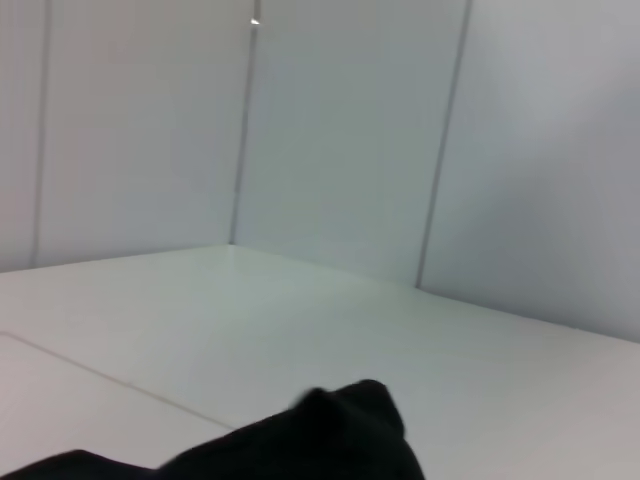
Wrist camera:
<question>Distance from camera to the desk at x=299, y=320: does it exceed 200 cm?</question>
<answer>Nope</answer>
<question>Is the surface at x=44, y=191 nearer to the camera than the surface at x=285, y=45, or the other way round?</question>
<answer>The surface at x=44, y=191</answer>
<question>Work out how far the surface at x=273, y=382 is from the camera's viewpoint.</question>
<answer>55.5 cm</answer>
<question>camera to the surface at x=223, y=202 distance pls</question>
<answer>117.2 cm</answer>
